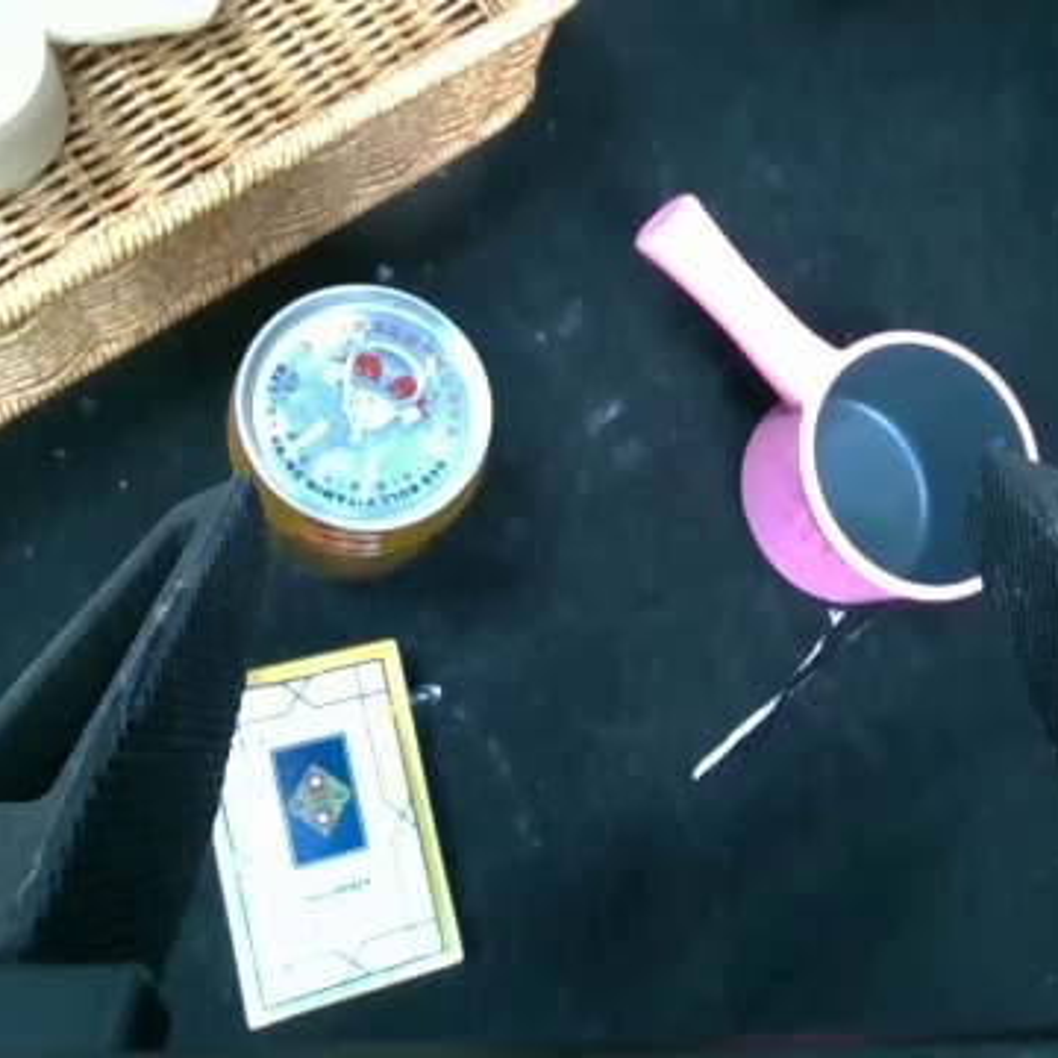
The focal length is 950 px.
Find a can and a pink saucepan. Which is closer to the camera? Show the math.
Can: pixel (360, 424), depth ≈ 22.4 cm
Pink saucepan: pixel (862, 456), depth ≈ 35.0 cm
Comparison: 22.4 < 35.0
Closer: can
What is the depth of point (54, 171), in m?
0.291
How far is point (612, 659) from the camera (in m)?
0.317
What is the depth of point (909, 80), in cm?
38.7
